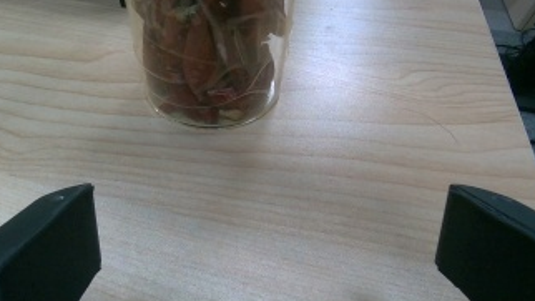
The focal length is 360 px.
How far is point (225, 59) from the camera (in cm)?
12.9
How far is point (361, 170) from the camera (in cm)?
14.4
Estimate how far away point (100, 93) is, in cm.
16.7
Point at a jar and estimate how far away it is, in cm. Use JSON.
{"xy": [210, 19], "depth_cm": 11.8}
